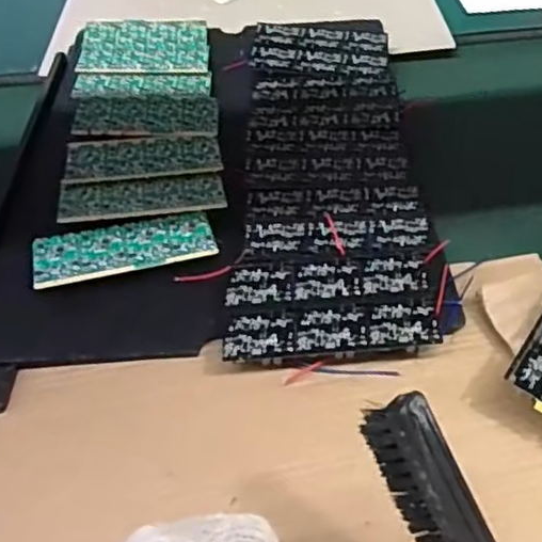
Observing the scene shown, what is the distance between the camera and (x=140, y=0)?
0.939m

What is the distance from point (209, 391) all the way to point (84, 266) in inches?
5.82

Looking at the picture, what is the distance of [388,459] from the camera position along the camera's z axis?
36.0cm

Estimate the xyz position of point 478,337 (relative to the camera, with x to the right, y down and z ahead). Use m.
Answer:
(0.155, 0.049, 0.513)

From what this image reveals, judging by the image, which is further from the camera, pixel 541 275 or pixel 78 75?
pixel 78 75

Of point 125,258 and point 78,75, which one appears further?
point 78,75

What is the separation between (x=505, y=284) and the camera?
52.8 centimetres

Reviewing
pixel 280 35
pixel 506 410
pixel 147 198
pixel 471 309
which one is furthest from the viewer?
pixel 280 35

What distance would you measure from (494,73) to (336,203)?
1.079 feet

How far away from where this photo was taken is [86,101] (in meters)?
0.717

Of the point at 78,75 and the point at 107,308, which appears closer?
the point at 107,308

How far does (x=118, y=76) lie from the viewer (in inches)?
29.60

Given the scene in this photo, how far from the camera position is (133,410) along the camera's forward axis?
0.503 metres

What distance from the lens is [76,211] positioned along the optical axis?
1.980 ft

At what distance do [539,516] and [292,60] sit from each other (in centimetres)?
53.5

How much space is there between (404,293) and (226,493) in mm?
187

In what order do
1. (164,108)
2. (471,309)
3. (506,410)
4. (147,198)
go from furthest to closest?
(164,108) > (147,198) > (471,309) > (506,410)

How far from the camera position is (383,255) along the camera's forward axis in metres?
0.553

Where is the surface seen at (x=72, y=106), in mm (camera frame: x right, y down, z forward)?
(-198, -168, 715)

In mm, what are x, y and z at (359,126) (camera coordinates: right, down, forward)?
(89, -147, 691)

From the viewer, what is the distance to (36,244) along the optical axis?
0.579 metres

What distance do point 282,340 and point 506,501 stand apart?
18.1cm

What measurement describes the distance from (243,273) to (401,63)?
1.283 feet
